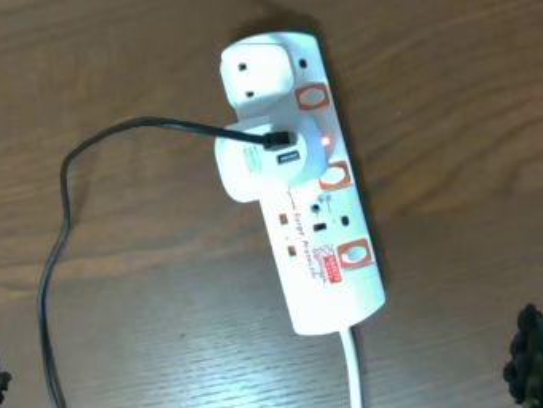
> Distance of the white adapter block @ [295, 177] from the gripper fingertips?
Approx. 23.0 cm.
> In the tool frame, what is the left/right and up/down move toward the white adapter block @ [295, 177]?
Right: 3.7 cm; down: 5.8 cm.
